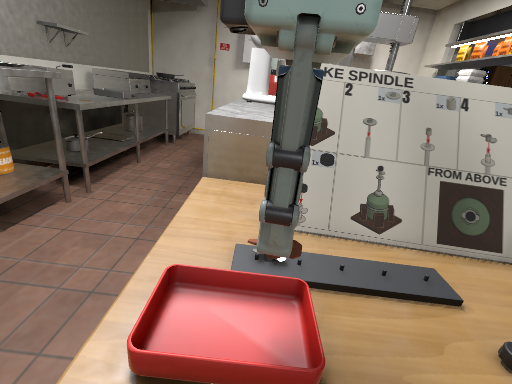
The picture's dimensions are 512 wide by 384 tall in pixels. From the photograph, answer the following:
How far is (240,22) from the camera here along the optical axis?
0.147 metres

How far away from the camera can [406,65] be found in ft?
14.252

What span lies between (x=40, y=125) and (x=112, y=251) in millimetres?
1750

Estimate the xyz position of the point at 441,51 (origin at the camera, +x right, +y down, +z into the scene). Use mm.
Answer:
(2738, -2074, 3834)

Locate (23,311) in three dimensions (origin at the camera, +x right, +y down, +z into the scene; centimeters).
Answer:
(-95.9, 49.3, 107.1)

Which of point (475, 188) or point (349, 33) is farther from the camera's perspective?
point (475, 188)

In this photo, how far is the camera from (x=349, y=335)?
0.255 m

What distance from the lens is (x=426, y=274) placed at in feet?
1.096

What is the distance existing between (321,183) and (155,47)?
4972 millimetres

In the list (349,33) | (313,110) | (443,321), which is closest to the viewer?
(349,33)

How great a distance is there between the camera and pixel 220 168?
650 millimetres

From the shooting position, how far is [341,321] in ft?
0.885

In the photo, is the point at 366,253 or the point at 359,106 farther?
the point at 359,106

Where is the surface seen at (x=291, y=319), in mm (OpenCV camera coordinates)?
(36, 128, 261)

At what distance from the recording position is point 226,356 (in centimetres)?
21.7

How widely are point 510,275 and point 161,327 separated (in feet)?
1.610

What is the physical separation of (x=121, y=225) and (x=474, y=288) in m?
1.840

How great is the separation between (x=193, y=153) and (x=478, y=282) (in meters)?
3.511

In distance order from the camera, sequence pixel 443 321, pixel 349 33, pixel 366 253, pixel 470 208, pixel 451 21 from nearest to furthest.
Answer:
pixel 349 33 < pixel 443 321 < pixel 366 253 < pixel 470 208 < pixel 451 21

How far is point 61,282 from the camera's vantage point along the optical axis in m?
1.235

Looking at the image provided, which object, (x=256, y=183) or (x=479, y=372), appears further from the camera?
(x=256, y=183)

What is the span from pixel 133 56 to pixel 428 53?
15.017ft

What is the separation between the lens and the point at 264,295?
0.284m
